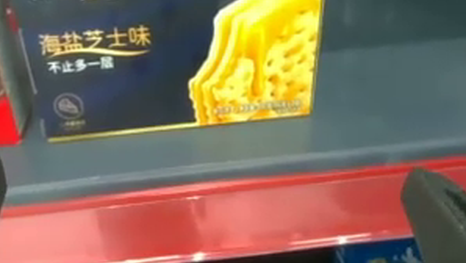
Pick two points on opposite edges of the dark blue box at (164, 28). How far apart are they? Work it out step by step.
Physical span: about 15.9 cm
Edges: (20, 43), (322, 13)
Span in the image = sqrt((322 - 20)^2 + (43 - 13)^2) = 303 px
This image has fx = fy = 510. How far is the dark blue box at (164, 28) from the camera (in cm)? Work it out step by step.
Distance from the camera = focal length * physical span / span in the image = 510 * 15.9 / 303 = 26.8 cm
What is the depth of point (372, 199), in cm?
26.5
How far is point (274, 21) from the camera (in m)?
0.261
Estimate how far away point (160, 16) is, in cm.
26.2
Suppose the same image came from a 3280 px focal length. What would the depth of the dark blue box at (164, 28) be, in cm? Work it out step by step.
Distance from the camera = focal length * physical span / span in the image = 3280 * 15.9 / 303 = 172.1 cm
